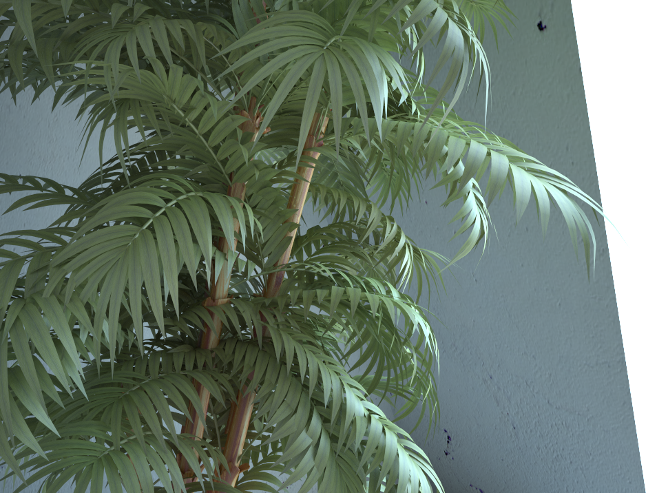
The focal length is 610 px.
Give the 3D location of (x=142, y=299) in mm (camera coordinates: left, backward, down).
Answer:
(239, -783, 69)

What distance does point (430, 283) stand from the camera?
2.08 m

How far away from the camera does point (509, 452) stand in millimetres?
2220

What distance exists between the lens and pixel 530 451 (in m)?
2.12

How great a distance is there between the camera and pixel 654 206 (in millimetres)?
1636

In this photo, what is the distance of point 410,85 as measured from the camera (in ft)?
3.70

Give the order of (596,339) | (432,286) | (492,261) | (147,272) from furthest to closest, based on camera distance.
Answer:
(432,286), (492,261), (596,339), (147,272)

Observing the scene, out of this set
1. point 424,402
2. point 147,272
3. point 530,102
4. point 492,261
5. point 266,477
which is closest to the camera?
point 147,272

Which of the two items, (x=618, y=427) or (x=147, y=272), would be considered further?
(x=618, y=427)

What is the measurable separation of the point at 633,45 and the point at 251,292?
109 cm

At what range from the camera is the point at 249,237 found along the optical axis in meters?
0.89

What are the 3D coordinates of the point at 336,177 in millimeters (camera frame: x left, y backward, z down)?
(-15, -1166, -132)

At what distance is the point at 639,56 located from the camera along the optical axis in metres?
1.49

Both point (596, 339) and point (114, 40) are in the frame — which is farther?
point (596, 339)

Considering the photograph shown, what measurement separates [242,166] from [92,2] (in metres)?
0.26

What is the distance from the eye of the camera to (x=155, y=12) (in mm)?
708

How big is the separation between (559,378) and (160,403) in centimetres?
148

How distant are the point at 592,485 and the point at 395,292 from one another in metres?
1.49

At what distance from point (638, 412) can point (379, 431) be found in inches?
51.4

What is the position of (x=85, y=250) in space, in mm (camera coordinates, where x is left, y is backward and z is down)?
(243, -609, 4)

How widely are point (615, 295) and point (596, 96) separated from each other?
509mm

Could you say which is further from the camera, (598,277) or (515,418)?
(515,418)

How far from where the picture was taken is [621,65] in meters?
1.45
